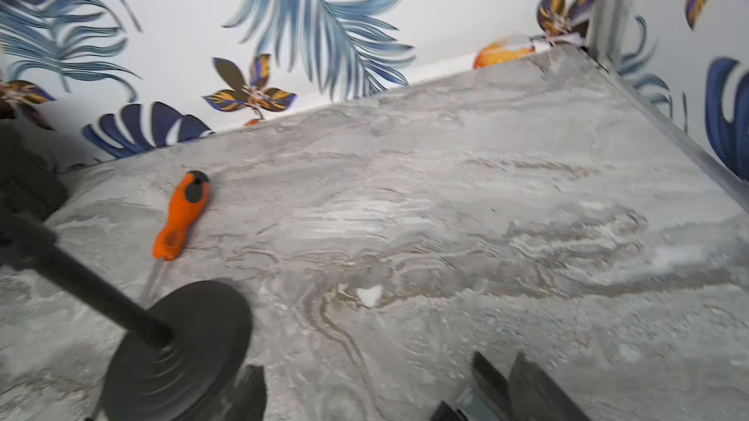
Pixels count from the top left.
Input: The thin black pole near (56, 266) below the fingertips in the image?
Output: no
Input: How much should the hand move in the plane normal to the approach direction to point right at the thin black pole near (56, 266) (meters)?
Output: left 0.196 meters, down 0.039 meters
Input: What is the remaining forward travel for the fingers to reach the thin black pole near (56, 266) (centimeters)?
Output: around 9.6 centimeters
